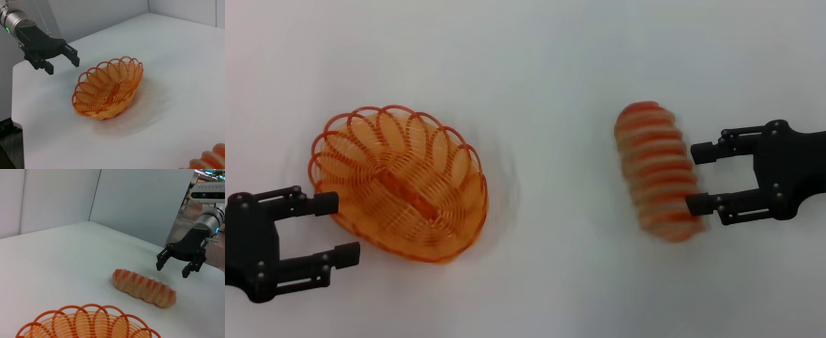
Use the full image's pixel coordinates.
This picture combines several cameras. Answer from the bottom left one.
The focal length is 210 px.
How far are the basket at (88, 324) and the surface at (86, 285) from each other (millimetres)?
~130 mm.
the camera and the basket at (88, 324) more than 400 mm apart?
No.
Which one's nearer, the surface at (129, 249) or the surface at (150, 205)?
The surface at (129, 249).
